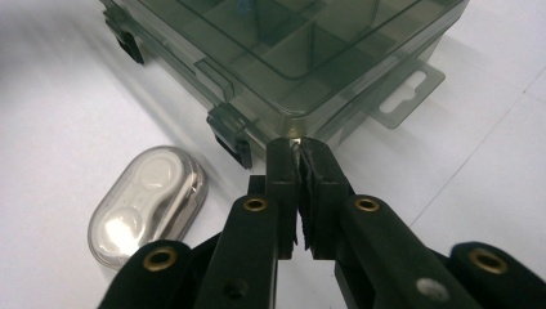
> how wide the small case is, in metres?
0.043 metres
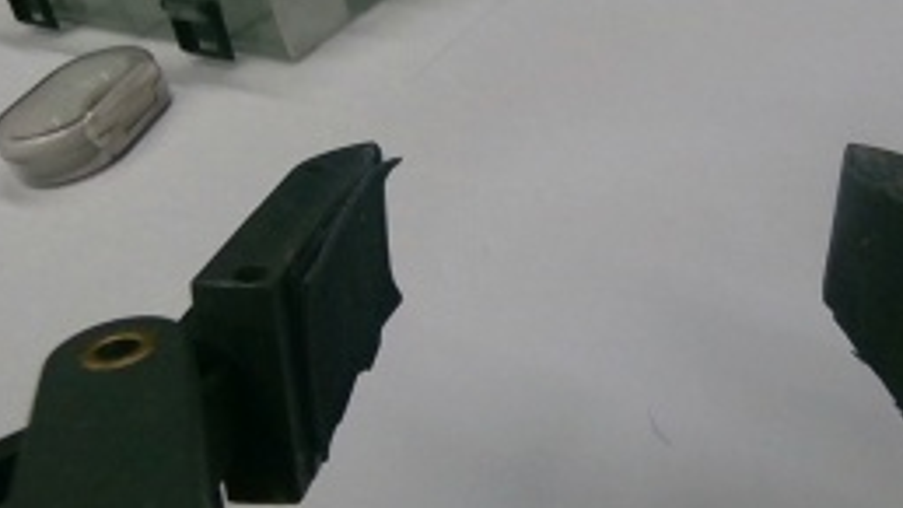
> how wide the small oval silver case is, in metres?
0.058 metres
